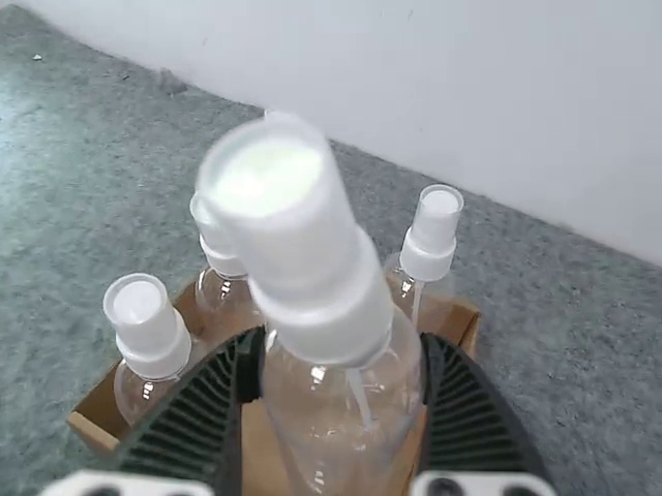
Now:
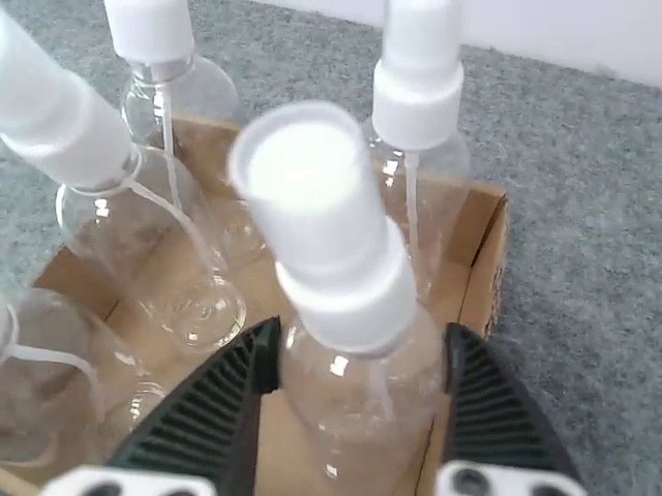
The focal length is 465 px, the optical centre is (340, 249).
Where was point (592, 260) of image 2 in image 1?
[539, 367]
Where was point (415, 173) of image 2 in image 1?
[420, 291]
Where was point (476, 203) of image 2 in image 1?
[458, 313]
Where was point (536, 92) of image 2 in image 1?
[512, 234]
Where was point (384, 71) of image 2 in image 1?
[411, 236]
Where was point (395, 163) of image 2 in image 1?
[409, 285]
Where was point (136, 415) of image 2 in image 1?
hidden
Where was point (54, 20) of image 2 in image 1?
[154, 123]
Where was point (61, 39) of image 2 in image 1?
[160, 140]
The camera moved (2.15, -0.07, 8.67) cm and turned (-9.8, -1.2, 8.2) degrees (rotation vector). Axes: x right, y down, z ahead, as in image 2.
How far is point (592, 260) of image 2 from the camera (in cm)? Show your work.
Match in image 1: (539, 367)
Lens distortion: small
Corrected for the turn = (539, 367) rotated by (9.8, 1.2, -8.2) degrees = (555, 257)
Disparity in x = 555 - 592 = -37 px
Pixels from centre = 555 - 340 = 215 px
Depth = (focal length * move right - pixels from centre * move ahead) / disparity = (465 * 2.15 - 215 * 8.67) / (-37) = (999.75 - 1864.05) / (-37) = -864.3 / (-37) = 23.4 cm
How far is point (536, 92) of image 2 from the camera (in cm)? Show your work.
Match in image 1: (512, 234)
Lens distortion: small
Corrected for the turn = (512, 234) rotated by (9.8, 1.2, -8.2) degrees = (518, 127)
Disparity in y = 127 - 92 = 35 px
Pixels from centre = 127 - 249 = -122 px
Depth = (focal length * move down - pixels from centre * move ahead) / disparity = (465 * (-0.07) - (-122) * 8.67) / 35 = (-32.55 - (-1057.74)) / 35 = 1025.19 / 35 = 29.3 cm
